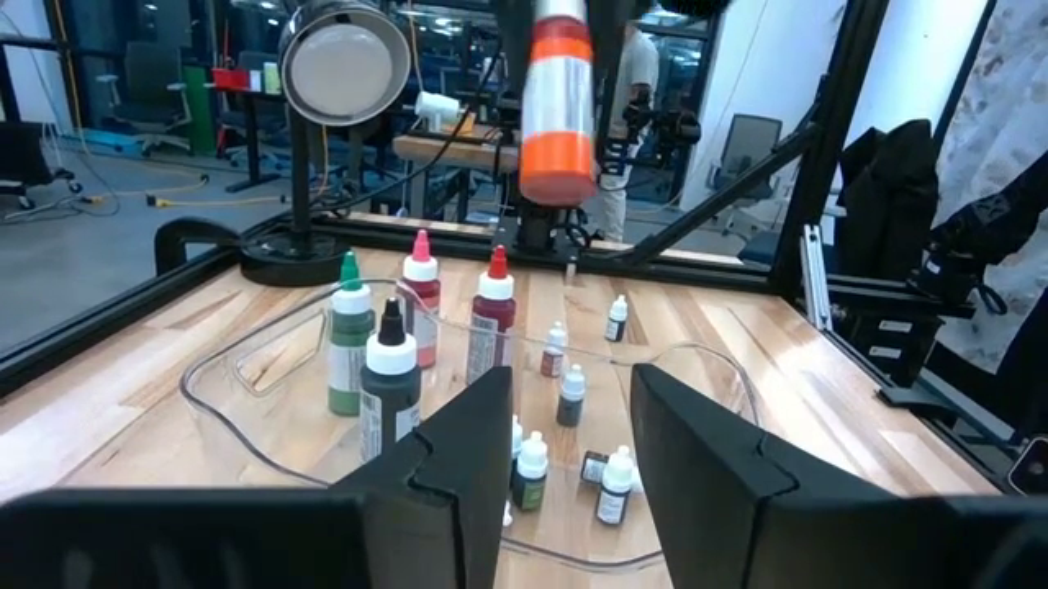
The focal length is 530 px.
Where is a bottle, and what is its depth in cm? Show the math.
Location: (390, 375)
Opposite edges: (362, 379), (420, 379)
Span in the image = 420 - 362 = 58 px
Real span ≈ 2.8 cm
Distance from the camera = focal length × real span / span in the image = 530 × 2.8 / 58 = 25.6 cm
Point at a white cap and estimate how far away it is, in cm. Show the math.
Location: (533, 463)
Opposite edges: (533, 432), (533, 478)
Span in the image = 478 - 432 = 46 px
Real span ≈ 2.7 cm
Distance from the camera = focal length × real span / span in the image = 530 × 2.7 / 46 = 31.1 cm
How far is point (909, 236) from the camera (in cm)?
201.4
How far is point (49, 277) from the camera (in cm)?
237.6
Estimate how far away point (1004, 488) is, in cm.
39.7
